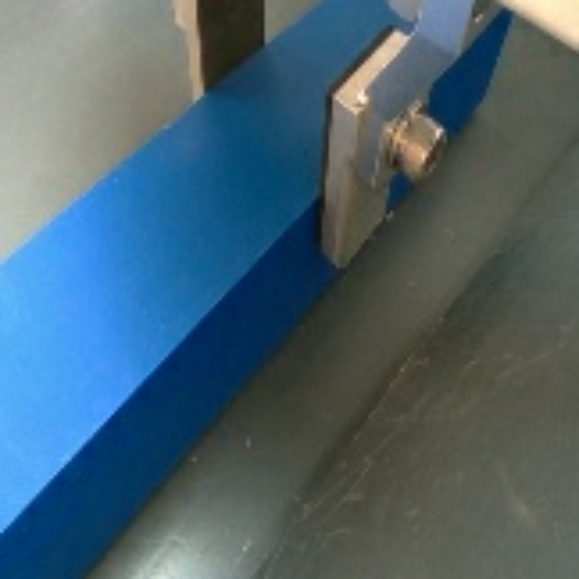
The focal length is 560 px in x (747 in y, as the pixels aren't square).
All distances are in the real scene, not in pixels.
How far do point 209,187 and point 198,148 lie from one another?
0.011 m

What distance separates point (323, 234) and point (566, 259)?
0.065m

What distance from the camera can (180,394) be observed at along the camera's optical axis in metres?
0.114

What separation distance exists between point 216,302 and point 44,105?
0.117 metres

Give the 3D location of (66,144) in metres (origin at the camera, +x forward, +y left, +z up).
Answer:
(0.182, 0.075, 0.036)

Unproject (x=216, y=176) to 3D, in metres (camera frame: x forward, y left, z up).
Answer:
(0.127, 0.017, 0.019)

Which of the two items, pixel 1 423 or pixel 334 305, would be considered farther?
pixel 334 305

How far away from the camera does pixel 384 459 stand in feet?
0.408

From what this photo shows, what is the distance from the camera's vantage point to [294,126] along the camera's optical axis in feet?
0.446

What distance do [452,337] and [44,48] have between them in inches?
6.43

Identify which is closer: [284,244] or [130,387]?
[130,387]

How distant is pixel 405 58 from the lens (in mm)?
108

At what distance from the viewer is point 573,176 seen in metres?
0.174

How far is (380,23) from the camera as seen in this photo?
0.156 meters

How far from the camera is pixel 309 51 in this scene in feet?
0.496

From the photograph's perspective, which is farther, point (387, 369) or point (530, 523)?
point (387, 369)

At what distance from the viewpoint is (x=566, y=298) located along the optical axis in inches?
5.32

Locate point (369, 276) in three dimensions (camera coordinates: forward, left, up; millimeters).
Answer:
(171, -24, 3)

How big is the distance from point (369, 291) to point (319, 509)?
61 millimetres

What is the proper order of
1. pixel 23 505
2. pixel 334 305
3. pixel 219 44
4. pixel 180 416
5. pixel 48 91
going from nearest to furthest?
pixel 23 505 < pixel 180 416 < pixel 219 44 < pixel 334 305 < pixel 48 91

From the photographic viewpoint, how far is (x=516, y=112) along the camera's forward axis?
8.33 inches

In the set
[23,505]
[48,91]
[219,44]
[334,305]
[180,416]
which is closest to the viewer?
[23,505]

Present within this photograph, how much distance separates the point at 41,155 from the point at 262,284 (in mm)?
101
